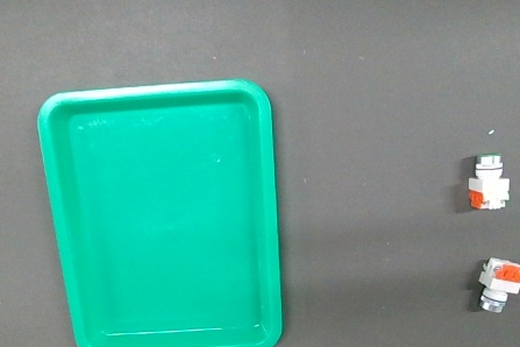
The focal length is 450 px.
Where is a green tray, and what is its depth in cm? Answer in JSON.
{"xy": [161, 177], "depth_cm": 54.4}
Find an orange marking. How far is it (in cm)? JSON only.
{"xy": [512, 274], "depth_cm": 54.5}
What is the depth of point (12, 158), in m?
0.541
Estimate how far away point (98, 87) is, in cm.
52.1
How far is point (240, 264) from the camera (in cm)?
57.1
